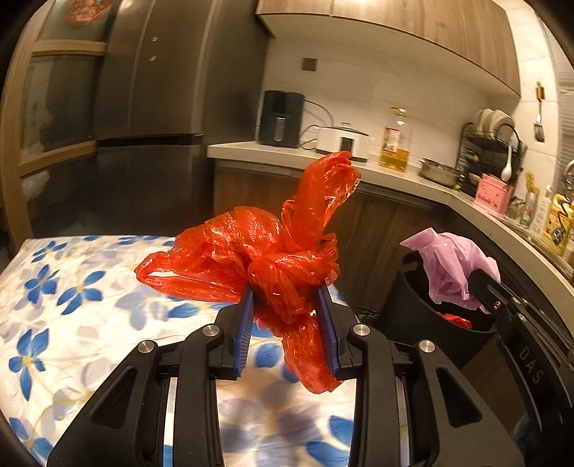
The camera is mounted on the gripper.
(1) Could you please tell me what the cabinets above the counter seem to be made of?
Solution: The cabinets above the counter seem to be made of wood or a wood-look material.
(2) How far from the camera would you say the pink bag located at [456, 266] is? Answer in a sentence.
Solution: The pink bag located at [456, 266] sits about 12.2 centimeters away.
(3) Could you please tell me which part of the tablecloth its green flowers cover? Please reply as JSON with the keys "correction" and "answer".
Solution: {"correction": "The flowers on the tablecloth are blue and grey, not green.", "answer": "They are scattered all over the white cloth."}
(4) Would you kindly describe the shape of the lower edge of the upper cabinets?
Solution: The lower edge of the upper cabinets follows a smooth curve.
(5) Where along the depth axis is the spot at pixel [254, 197], counting from the camera? Answer in a sentence.
Solution: It's about 87.3 centimeters away.
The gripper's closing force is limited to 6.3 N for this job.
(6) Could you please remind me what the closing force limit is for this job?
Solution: The closing force limit for this job is 6.3 N.
